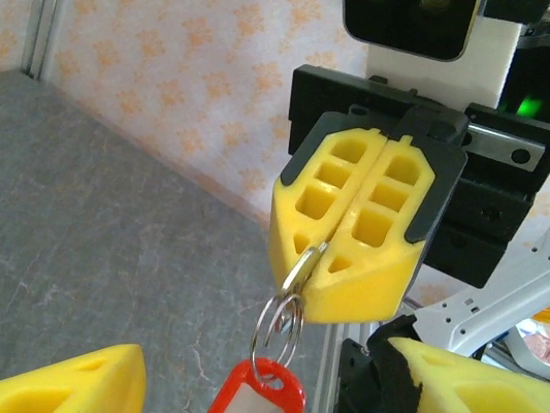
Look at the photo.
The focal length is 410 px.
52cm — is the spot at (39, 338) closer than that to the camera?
yep
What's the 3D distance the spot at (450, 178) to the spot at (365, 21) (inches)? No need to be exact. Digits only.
2
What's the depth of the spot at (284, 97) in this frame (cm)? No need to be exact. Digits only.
72
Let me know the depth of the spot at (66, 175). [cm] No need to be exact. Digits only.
59
